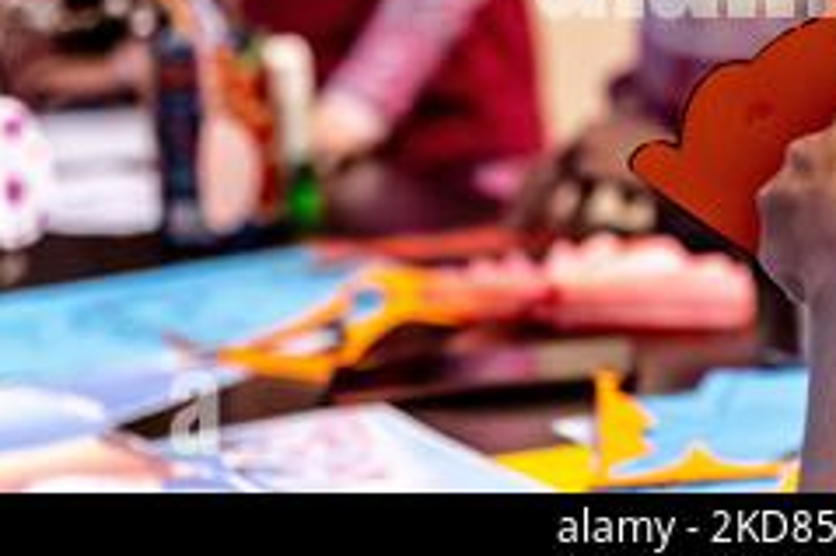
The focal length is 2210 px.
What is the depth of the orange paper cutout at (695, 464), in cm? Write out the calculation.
Edge pixels: (589, 469), (789, 463)
Physical size ≈ 9.2 cm
Size in pixels = √((789 - 589)² + (469 - 463)²) = 200 px
Depth = focal length · physical size / size in pixels = 2210 · 9.2 / 200 = 101.7 cm
